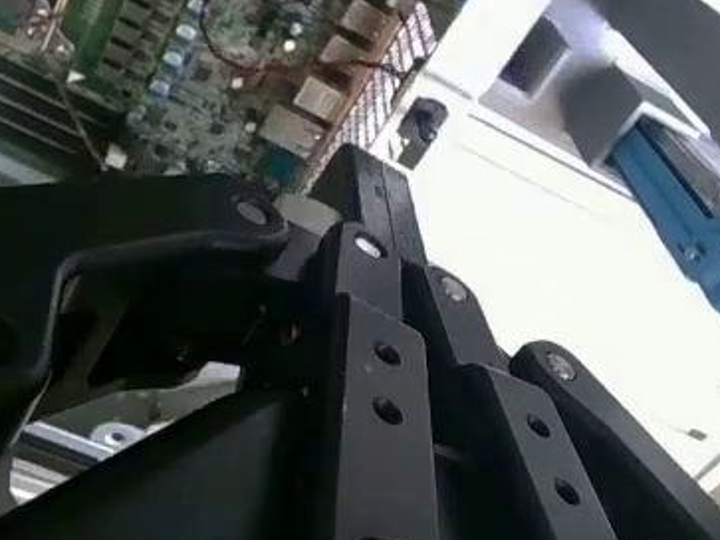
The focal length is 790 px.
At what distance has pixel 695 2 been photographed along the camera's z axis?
0.29 meters

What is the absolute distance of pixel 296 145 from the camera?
12.98 inches

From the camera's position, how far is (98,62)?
33.2 centimetres

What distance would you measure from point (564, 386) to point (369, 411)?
0.133ft

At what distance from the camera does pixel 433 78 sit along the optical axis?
19.0 cm

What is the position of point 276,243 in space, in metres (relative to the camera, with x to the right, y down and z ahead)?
(-0.012, -0.004, 0.109)

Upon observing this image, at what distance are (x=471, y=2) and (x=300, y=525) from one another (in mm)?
141

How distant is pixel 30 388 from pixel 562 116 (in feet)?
1.13

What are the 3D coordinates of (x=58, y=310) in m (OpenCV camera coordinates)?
(-0.030, 0.004, 0.078)

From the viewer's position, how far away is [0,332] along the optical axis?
0.07 m

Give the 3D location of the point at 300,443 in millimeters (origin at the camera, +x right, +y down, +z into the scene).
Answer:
(-6, 18, 84)

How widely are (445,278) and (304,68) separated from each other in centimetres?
22.2

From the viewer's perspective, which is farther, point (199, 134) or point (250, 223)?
point (199, 134)

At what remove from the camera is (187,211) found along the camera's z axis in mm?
102

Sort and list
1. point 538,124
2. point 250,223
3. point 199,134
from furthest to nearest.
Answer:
point 538,124
point 199,134
point 250,223

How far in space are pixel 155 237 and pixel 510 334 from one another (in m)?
0.39

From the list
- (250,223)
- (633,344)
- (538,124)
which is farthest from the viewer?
(633,344)

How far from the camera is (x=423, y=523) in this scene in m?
0.07

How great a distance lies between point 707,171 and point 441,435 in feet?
0.82

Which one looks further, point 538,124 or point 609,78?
point 538,124

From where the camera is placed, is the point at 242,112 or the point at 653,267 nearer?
the point at 242,112

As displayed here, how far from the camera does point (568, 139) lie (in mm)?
387

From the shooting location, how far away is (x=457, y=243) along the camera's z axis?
1.392 feet
